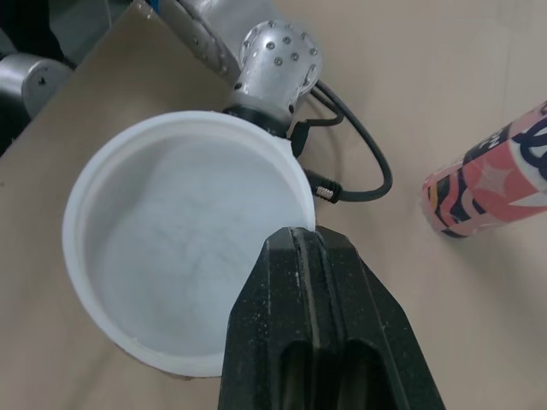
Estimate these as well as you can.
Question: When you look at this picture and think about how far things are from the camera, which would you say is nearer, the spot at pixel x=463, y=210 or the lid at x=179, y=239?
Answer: lid at x=179, y=239

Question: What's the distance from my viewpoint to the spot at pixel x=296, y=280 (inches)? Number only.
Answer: 2.6

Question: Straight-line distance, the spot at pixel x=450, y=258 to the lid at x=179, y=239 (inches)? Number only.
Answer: 10.5

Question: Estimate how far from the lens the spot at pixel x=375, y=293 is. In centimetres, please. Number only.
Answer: 6.6

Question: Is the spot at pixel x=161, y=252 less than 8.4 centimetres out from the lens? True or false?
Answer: false

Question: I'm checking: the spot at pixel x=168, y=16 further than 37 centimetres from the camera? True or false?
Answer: false

